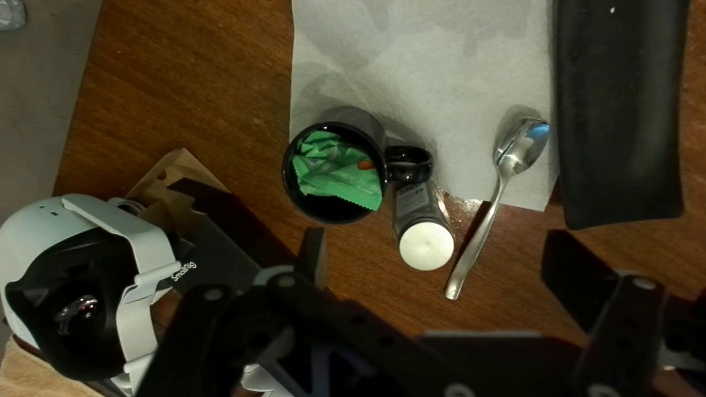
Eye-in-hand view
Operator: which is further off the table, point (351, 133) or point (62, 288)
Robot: point (62, 288)
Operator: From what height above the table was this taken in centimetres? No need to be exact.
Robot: 39
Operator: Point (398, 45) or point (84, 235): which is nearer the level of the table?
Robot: point (398, 45)
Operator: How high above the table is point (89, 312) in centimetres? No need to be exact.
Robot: 9
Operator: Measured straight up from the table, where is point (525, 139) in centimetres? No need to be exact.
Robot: 3
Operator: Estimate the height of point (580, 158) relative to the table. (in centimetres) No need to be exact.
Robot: 2
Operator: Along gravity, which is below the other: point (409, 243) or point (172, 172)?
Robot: point (172, 172)
